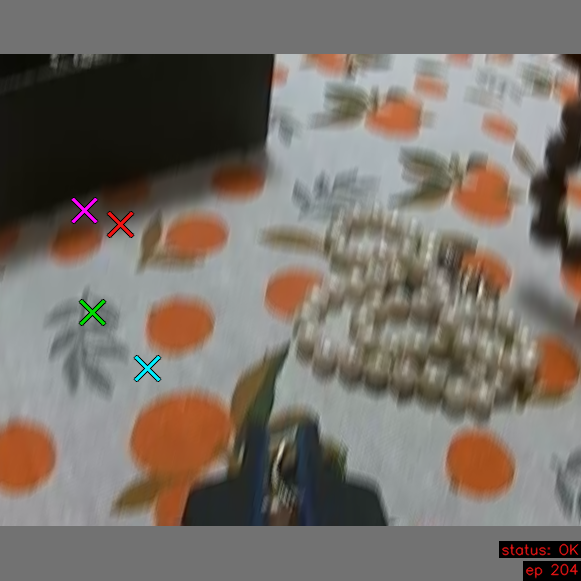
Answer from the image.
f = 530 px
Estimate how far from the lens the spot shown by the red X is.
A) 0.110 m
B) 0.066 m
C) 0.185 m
C
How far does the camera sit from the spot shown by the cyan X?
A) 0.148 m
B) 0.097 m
A
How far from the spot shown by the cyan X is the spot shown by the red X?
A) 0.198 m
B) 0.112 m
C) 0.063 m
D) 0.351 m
C
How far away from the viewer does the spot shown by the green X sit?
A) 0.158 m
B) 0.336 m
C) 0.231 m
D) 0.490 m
A
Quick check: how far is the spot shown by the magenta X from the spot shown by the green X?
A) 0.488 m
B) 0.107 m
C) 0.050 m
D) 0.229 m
C
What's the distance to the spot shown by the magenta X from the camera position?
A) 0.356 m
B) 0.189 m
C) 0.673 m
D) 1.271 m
B
